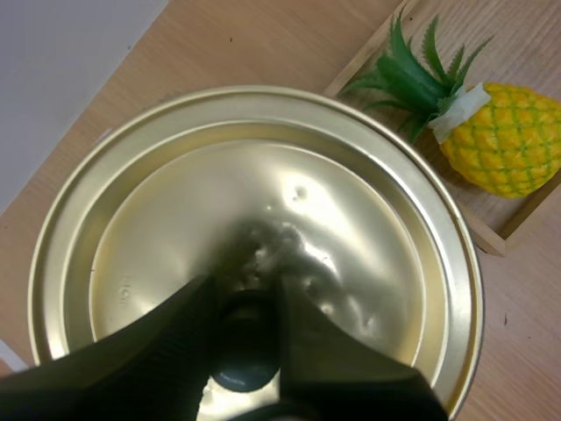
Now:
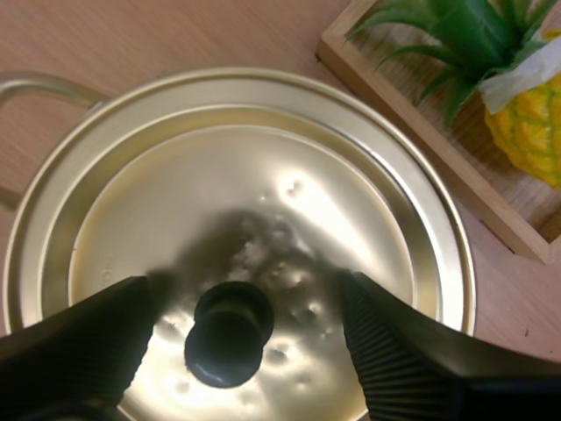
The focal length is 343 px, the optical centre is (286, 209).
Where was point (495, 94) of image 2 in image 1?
[439, 130]
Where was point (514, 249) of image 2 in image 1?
[485, 249]
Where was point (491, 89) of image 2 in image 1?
[436, 126]
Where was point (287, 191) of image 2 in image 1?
[293, 199]
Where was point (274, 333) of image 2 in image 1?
hidden
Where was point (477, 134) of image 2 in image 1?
[442, 160]
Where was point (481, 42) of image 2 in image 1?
[422, 97]
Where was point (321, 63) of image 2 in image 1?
hidden
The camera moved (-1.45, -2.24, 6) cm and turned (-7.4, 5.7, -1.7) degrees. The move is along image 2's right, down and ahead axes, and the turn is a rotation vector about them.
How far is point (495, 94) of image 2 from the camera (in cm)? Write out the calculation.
In image 1: (439, 130)
Lens distortion: small
Corrected for the turn = (439, 130) rotated by (7.4, -5.7, 1.7) degrees = (407, 90)
Parallax in x = 407 - 495 = -88 px
Pixels from centre = 407 - 286 = 121 px
Depth = (focal length · move right - pixels from centre · move ahead) / parallax = (343 · (-1.45) - 121 · 6) / (-88) = (-497.35 - 726) / (-88) = -1223.35 / (-88) = 13.9 cm
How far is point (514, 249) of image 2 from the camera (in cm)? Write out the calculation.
In image 1: (485, 249)
Lens distortion: small
Corrected for the turn = (485, 249) rotated by (7.4, -5.7, 1.7) degrees = (440, 209)
Parallax in x = 440 - 514 = -74 px
Pixels from centre = 440 - 286 = 154 px
Depth = (focal length · move right - pixels from centre · move ahead) / parallax = (343 · (-1.45) - 154 · 6) / (-74) = (-497.35 - 924) / (-74) = -1421.35 / (-74) = 19.2 cm
